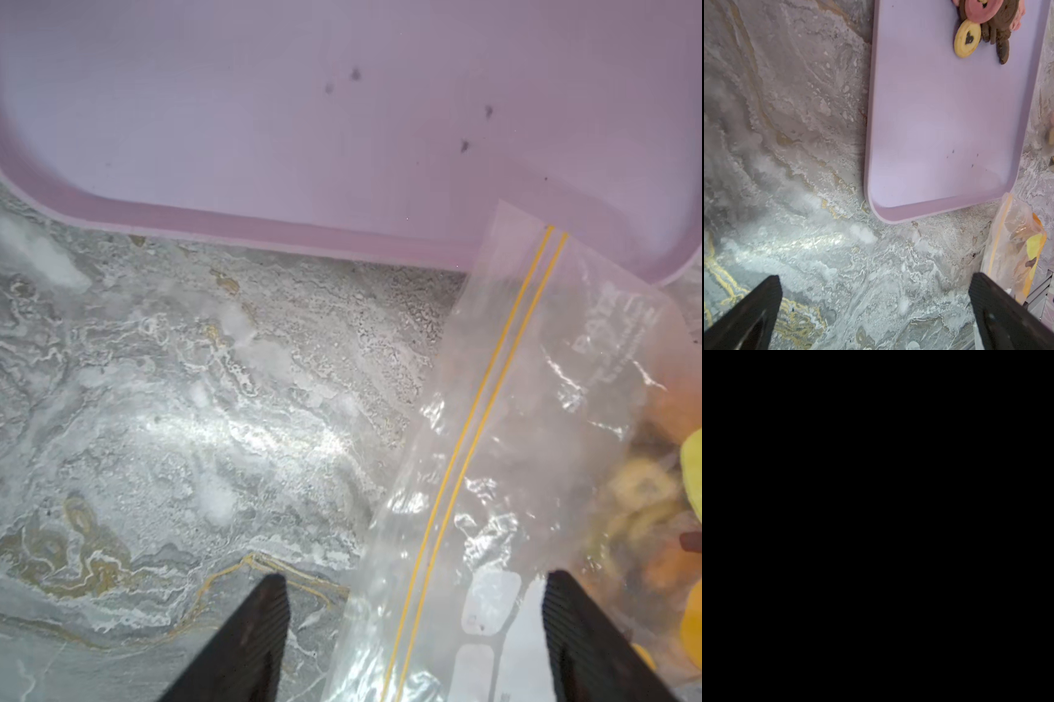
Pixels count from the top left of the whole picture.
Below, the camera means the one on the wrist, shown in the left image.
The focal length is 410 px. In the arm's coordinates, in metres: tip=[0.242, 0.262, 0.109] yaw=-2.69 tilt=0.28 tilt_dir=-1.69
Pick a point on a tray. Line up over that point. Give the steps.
Tray: pixel (331, 95)
Where the gripper would land: (380, 429)
Offset right in the picture ≈ -0.018 m
Offset up in the picture ≈ 0.123 m
Picture right, in the arm's axes = (cos(yaw), sin(yaw)) = (cos(-2.69), sin(-2.69)) = (-0.900, -0.436)
Picture up, in the arm's axes = (-sin(yaw), cos(yaw)) = (0.436, -0.900)
Move = offset right × picture right + offset up × picture up = -0.018 × (-0.900, -0.436) + 0.123 × (0.436, -0.900) = (0.070, -0.103) m
New position = tip + move = (0.242, 0.262) + (0.070, -0.103) = (0.312, 0.159) m
Distance to move = √(0.070² + (-0.103)²) = 0.125 m
Lined up to begin with (within 0.02 m)? 0.125 ≥ 0.02, so no
